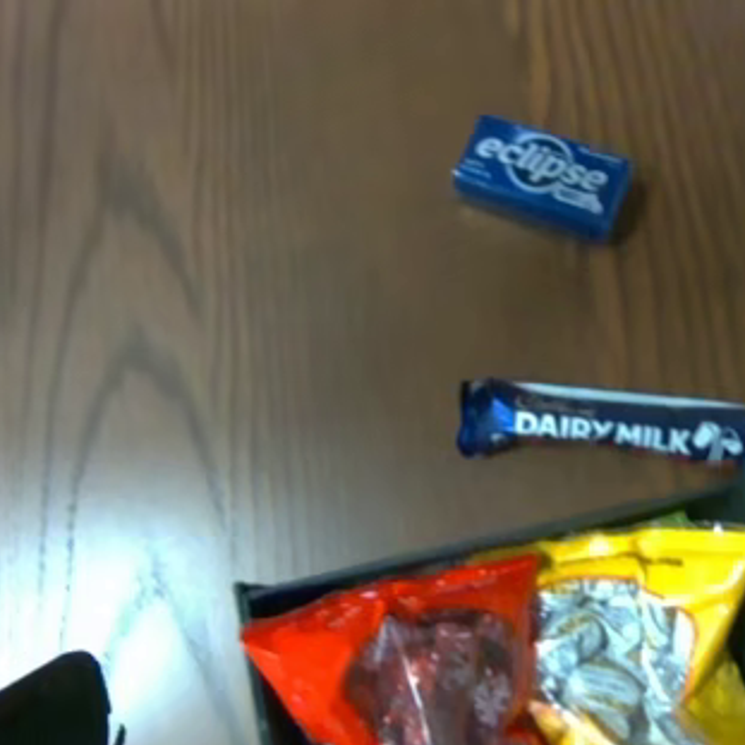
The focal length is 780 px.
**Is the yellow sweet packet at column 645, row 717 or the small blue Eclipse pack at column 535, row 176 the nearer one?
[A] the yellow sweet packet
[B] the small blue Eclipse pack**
A

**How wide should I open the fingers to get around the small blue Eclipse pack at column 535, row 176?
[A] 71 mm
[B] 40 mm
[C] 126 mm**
B

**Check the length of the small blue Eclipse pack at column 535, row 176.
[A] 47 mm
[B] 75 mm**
B

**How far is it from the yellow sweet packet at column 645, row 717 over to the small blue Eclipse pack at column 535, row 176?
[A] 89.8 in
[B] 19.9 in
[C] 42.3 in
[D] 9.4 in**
D

